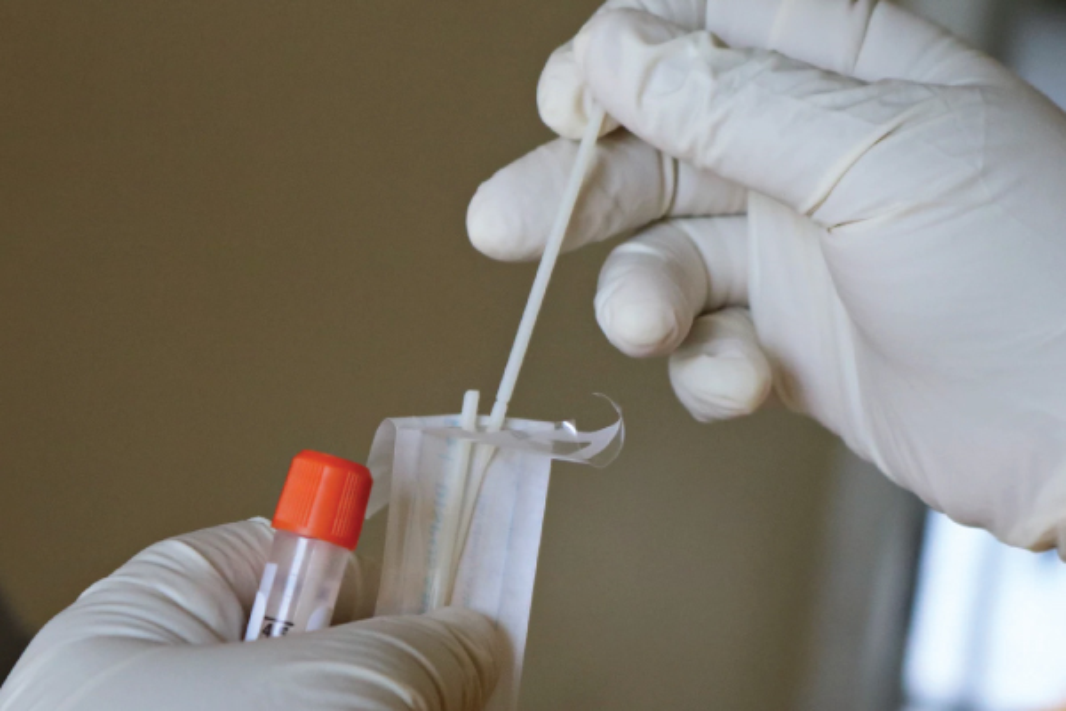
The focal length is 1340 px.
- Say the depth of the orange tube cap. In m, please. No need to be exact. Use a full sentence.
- The orange tube cap is at a depth of 0.20 m.
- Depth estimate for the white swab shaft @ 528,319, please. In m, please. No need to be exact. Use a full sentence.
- Relative to the camera, the white swab shaft @ 528,319 sits at a depth of 0.23 m.
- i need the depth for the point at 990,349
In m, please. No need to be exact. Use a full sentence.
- In camera coordinates, the point at 990,349 has a depth of 0.24 m.
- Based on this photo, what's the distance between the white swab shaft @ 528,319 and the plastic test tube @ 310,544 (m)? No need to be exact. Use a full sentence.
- In the real scene, the white swab shaft @ 528,319 and the plastic test tube @ 310,544 are separated by 0.05 m, point to point.
